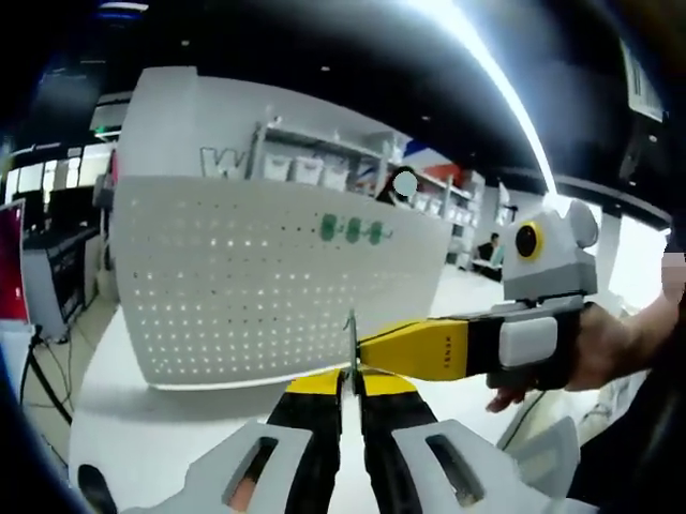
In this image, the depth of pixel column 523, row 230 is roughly 12.4 centimetres.
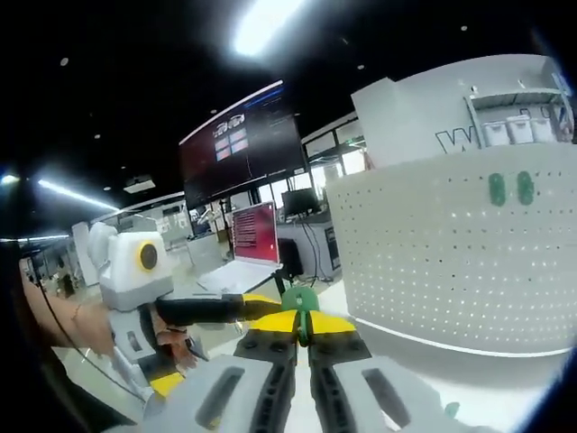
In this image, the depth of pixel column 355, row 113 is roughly 318.4 centimetres.
